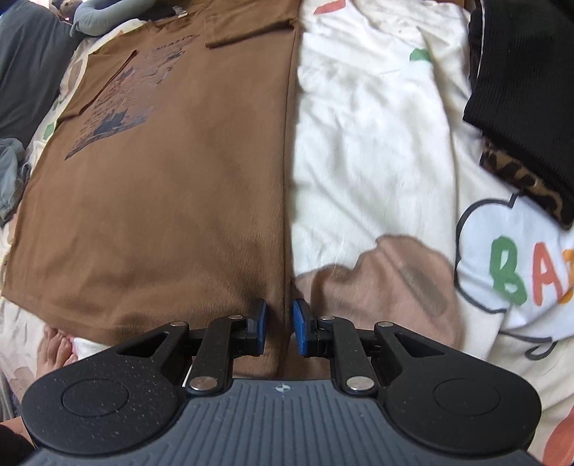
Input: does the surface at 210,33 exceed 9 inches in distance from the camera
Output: Yes.
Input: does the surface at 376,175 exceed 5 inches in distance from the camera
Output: Yes.
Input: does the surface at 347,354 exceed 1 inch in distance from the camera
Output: Yes.
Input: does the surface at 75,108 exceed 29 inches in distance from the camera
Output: No.
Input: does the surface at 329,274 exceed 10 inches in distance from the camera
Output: No.
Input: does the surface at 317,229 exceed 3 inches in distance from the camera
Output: Yes.
